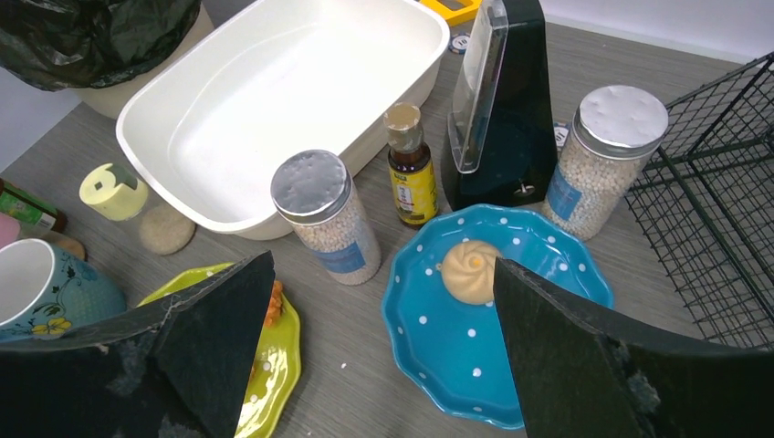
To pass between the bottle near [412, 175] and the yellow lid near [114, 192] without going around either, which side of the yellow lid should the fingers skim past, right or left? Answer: Right
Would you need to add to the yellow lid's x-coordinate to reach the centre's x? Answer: Yes
